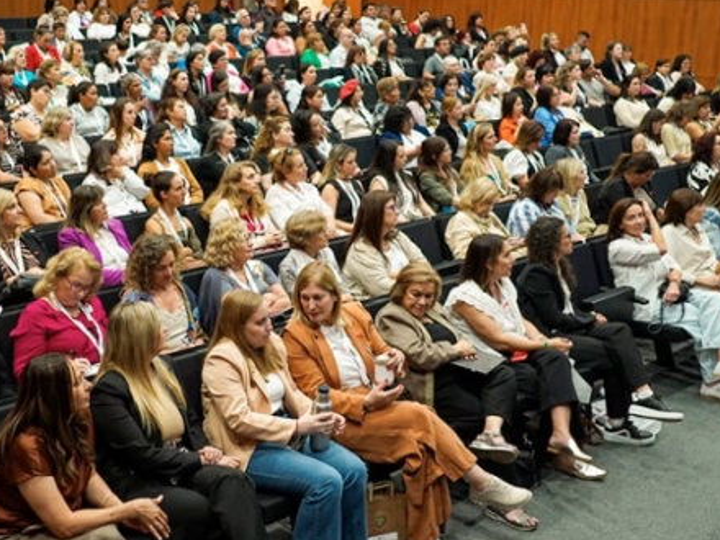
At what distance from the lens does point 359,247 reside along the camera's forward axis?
16.3 feet

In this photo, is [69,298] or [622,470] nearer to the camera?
[69,298]

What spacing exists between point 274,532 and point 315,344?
736 millimetres

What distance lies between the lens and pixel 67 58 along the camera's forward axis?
9145mm

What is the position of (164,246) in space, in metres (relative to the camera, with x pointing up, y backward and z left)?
(0.09, -3.97, 0.78)

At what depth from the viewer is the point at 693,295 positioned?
5.49m

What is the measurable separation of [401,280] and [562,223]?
106cm

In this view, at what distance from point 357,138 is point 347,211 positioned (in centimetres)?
172

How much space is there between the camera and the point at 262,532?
3127 mm

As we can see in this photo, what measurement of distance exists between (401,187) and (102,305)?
8.62 feet

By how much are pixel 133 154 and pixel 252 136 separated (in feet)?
4.70

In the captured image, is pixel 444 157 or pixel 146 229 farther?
pixel 444 157

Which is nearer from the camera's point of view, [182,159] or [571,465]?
[571,465]

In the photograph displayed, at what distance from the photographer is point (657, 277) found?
5.47 metres

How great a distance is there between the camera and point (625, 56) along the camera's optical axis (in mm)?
12965

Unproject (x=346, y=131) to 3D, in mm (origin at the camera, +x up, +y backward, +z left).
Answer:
(1159, -8532, 124)

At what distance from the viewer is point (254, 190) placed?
5.37m

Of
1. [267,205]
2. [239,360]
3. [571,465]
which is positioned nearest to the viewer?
[239,360]

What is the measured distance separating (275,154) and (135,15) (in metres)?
6.50

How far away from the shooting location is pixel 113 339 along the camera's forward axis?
123 inches

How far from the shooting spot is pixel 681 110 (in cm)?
869

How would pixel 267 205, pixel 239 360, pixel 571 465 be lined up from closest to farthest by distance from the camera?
pixel 239 360, pixel 571 465, pixel 267 205

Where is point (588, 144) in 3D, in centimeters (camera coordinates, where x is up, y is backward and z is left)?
(102, -855, -185)
